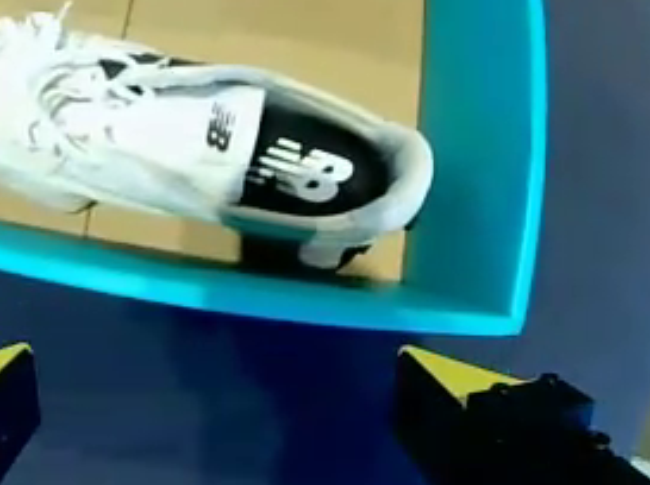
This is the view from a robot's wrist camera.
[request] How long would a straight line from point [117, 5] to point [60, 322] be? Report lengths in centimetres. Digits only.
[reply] 22.0
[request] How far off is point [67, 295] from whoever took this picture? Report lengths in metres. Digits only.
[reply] 0.296
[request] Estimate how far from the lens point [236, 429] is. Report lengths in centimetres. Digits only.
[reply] 32.5
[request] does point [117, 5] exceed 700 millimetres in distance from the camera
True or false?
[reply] false
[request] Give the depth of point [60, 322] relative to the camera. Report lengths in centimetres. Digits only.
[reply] 29.5
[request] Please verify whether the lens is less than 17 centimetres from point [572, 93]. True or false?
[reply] false
